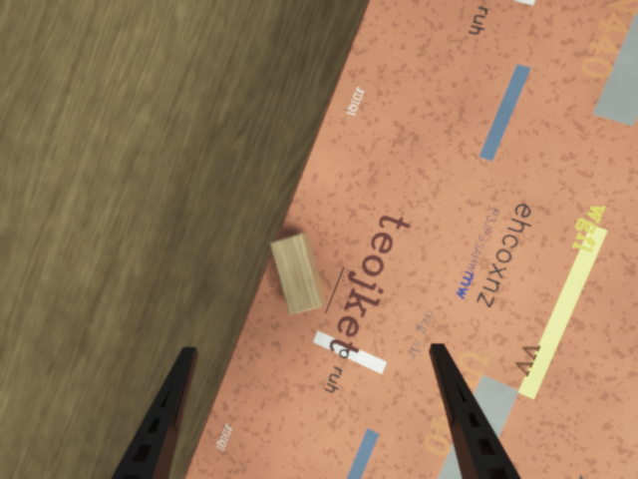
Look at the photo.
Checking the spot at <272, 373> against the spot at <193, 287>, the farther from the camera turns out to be the spot at <193, 287>.
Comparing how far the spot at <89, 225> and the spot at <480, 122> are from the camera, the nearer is the spot at <480, 122>.
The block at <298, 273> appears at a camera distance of 0.212 m.
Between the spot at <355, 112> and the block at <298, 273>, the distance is 0.097 m.
